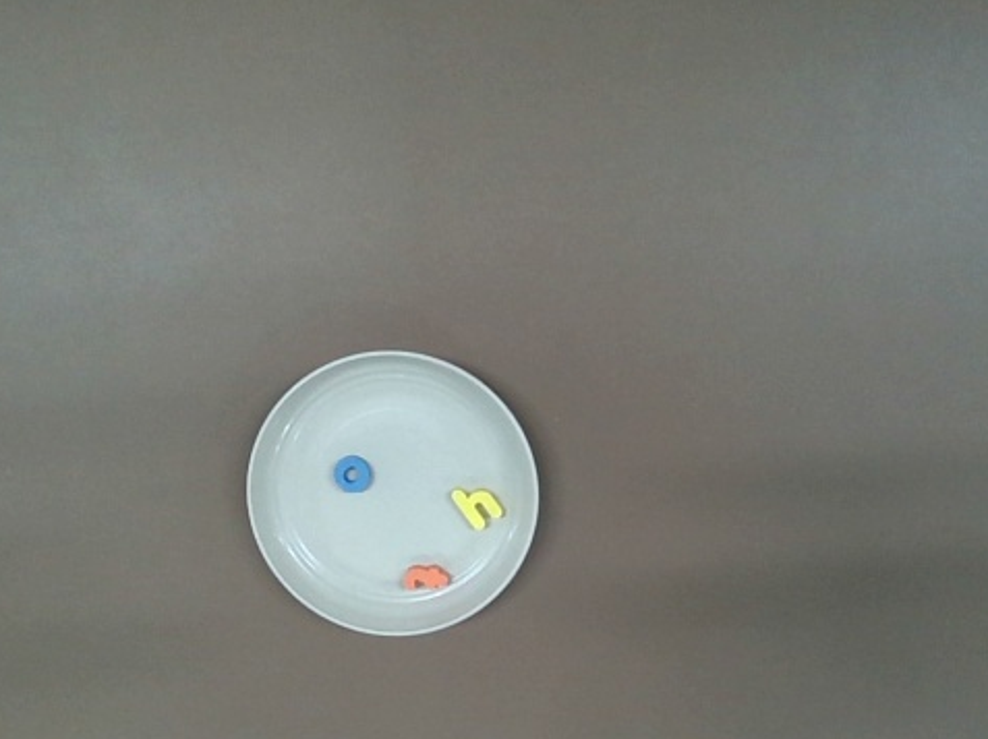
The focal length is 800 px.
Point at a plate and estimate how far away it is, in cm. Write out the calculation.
Pixel: (392, 475)
Endpoints: (247, 493), (537, 493)
Size in the image = 537 - 247 = 290 px
True size ≈ 19.9 cm
Depth = focal length × true size / size in the image = 800 × 19.9 / 290 = 54.9 cm
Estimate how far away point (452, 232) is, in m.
0.53
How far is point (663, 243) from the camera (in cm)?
52.6
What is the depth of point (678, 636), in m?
0.58
